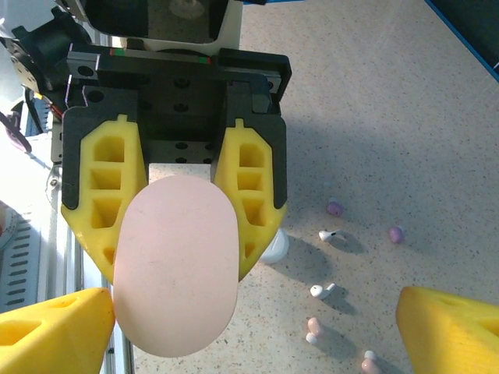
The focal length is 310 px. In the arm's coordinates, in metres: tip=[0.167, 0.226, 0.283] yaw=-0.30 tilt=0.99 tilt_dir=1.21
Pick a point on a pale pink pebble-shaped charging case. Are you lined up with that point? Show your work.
Pale pink pebble-shaped charging case: at (175, 265)
Where the gripper would land if it went straight down: (230, 349)
Offset right in the image ≈ -0.026 m
Offset up in the image ≈ 0.012 m
Image right, in the arm's axes = (cos(yaw), sin(yaw)) = (cos(-0.30), sin(-0.30)) = (0.955, -0.296)
Image up, in the arm's axes = (-sin(yaw), cos(yaw)) = (0.296, 0.955)
Move = offset right * image right + offset up * image up = -0.026 * (0.955, -0.296) + 0.012 * (0.296, 0.955) = (-0.021, 0.019) m
New position = tip + move = (0.167, 0.226) + (-0.021, 0.019) = (0.146, 0.245) m
Distance to move = sqrt((-0.021)^2 + 0.019^2) = 0.028 m
Lined up (within 0.02 m)? 0.028 >= 0.02, so no
